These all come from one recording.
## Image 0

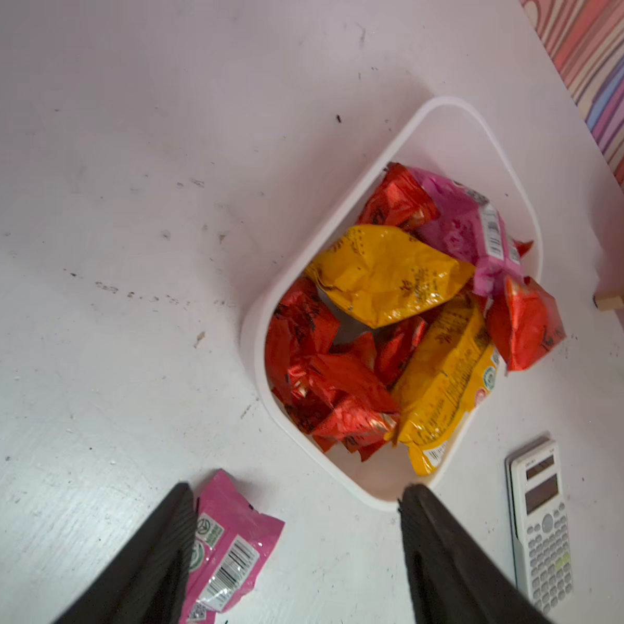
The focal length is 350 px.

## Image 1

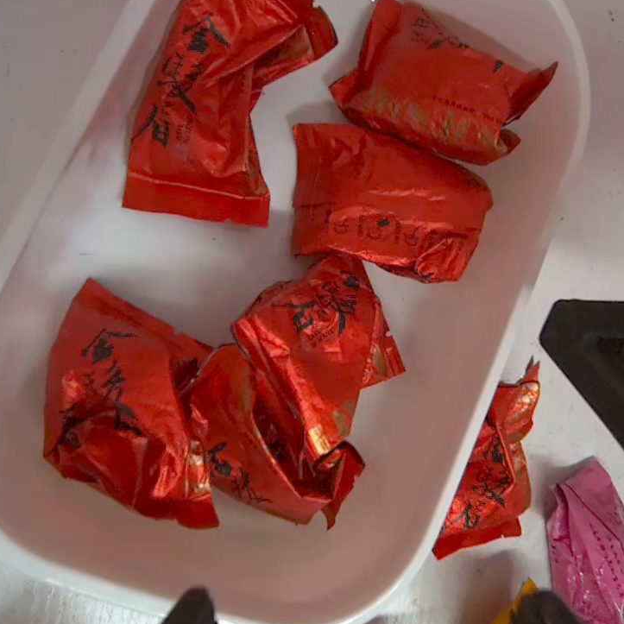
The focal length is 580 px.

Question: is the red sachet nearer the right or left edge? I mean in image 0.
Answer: right

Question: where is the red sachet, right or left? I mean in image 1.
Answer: right

